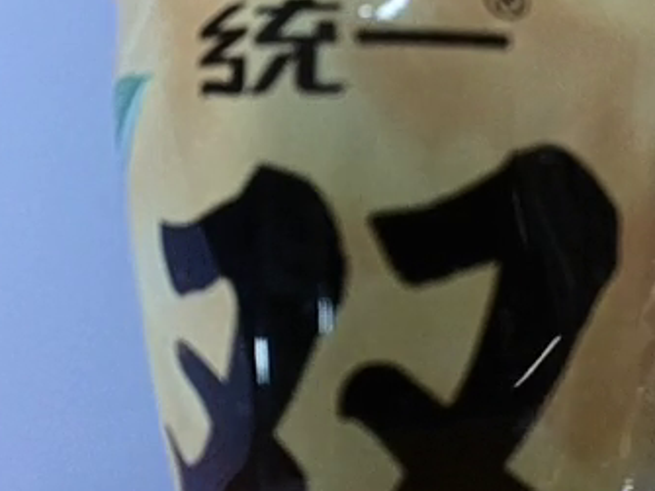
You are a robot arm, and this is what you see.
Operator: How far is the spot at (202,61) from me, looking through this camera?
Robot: Roughly 5.1 centimetres.
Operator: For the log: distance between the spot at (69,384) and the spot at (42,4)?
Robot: Roughly 31.5 centimetres.
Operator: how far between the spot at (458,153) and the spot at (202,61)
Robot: Roughly 2.1 centimetres.
